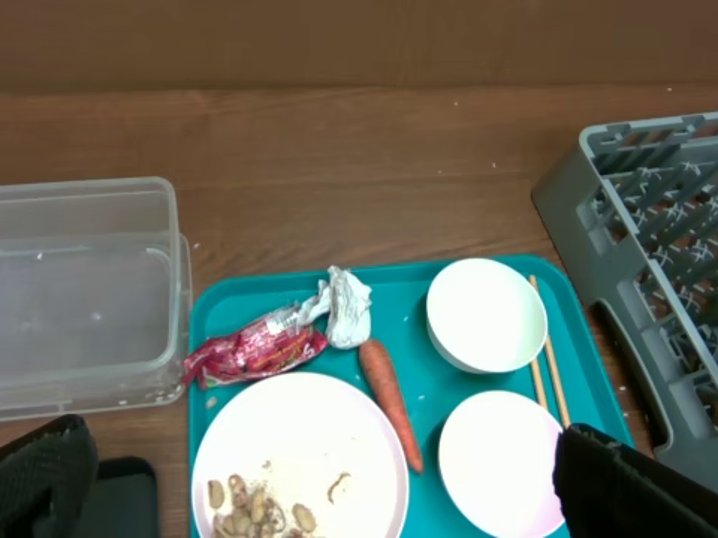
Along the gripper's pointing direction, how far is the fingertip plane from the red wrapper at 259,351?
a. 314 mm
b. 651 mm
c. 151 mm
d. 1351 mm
a
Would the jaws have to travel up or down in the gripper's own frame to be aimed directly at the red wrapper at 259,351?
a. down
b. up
a
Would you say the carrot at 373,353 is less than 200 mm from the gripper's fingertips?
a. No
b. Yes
a
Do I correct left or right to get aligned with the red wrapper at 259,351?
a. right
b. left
b
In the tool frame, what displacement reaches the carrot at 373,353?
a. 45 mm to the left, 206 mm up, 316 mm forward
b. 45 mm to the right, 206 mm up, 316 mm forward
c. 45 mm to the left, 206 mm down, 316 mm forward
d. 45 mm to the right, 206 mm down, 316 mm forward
d
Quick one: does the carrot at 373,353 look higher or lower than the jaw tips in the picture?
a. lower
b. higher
b
